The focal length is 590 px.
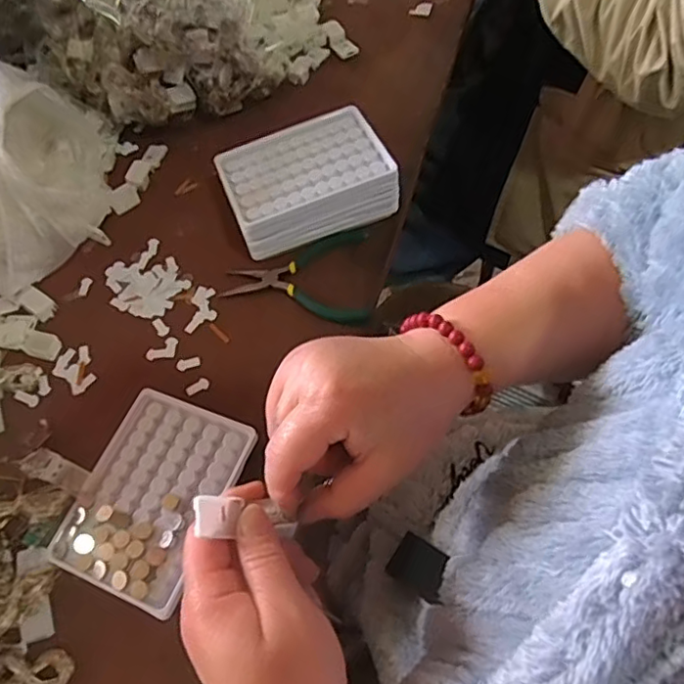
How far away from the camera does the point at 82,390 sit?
0.442m

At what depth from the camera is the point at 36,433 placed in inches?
16.29

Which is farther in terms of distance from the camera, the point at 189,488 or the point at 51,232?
the point at 51,232

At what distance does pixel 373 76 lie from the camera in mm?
611

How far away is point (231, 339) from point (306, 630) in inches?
10.08

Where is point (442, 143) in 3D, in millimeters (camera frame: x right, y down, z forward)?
(141, -280, 854)

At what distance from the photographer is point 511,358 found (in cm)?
31.9

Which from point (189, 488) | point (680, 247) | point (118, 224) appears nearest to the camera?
point (680, 247)

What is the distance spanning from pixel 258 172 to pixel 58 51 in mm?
242

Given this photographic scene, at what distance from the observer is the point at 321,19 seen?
2.120 ft

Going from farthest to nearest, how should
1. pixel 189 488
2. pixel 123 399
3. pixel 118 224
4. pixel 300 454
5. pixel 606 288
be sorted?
pixel 118 224 → pixel 123 399 → pixel 189 488 → pixel 606 288 → pixel 300 454

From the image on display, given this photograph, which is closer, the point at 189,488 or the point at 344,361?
the point at 344,361

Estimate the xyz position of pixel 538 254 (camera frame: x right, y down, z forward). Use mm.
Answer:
(121, -54, 376)

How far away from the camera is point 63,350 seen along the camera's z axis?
0.458 meters

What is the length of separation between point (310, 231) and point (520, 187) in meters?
0.412

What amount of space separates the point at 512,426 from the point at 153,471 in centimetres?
28.8

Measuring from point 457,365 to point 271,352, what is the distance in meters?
0.186

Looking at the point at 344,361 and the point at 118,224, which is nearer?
the point at 344,361

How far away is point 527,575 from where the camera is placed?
0.259 meters

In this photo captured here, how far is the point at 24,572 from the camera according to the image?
0.364 metres

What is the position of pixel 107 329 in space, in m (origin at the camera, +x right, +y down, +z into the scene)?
(-0.190, -0.010, 0.467)

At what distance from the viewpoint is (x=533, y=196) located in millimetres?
784

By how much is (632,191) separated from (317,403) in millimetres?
232
